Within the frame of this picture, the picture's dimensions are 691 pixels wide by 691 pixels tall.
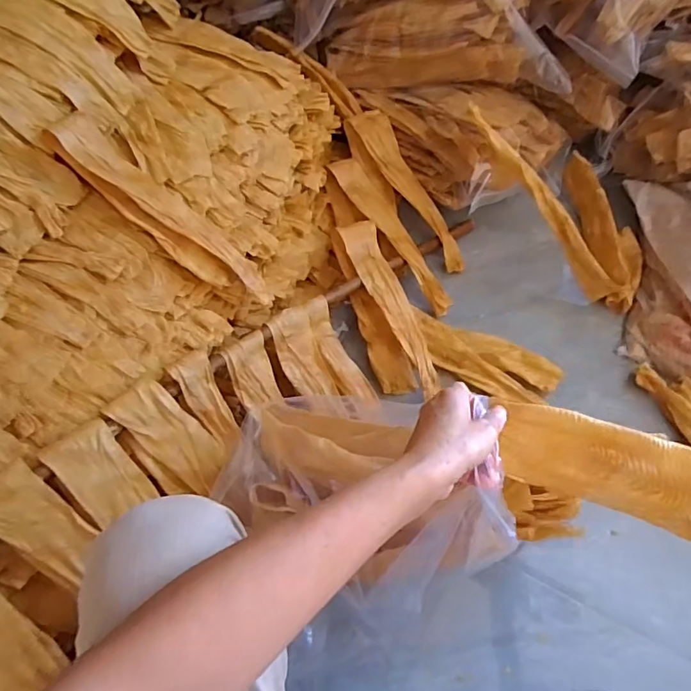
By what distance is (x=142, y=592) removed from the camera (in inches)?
12.07

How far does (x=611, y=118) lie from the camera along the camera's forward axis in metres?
0.968

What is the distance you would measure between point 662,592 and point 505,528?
0.374m

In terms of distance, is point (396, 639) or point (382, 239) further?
point (382, 239)

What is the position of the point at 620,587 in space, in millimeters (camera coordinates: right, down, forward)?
(392, 343, 717)

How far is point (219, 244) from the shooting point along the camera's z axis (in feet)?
2.386

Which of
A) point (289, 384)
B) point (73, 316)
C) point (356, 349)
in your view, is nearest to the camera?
point (73, 316)

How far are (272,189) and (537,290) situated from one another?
510mm

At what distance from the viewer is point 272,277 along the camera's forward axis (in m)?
0.820

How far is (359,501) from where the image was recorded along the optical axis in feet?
1.078

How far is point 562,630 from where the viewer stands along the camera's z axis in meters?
0.696

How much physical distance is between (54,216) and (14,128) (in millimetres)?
113

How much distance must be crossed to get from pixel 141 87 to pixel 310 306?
416mm

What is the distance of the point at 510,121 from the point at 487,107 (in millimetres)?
46

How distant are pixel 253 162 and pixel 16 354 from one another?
433 mm

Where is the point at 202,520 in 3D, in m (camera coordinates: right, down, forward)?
(-0.099, 0.121, 0.349)

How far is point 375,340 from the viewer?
0.852m

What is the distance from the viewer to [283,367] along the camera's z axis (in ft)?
2.497

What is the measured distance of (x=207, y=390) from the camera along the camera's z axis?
2.247 ft

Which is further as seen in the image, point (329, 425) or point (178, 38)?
point (178, 38)

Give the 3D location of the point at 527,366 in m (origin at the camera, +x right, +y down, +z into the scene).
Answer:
(0.301, 0.034, 0.835)

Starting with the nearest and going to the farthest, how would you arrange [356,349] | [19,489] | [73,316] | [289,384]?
1. [19,489]
2. [73,316]
3. [289,384]
4. [356,349]

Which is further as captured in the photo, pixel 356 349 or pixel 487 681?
pixel 356 349
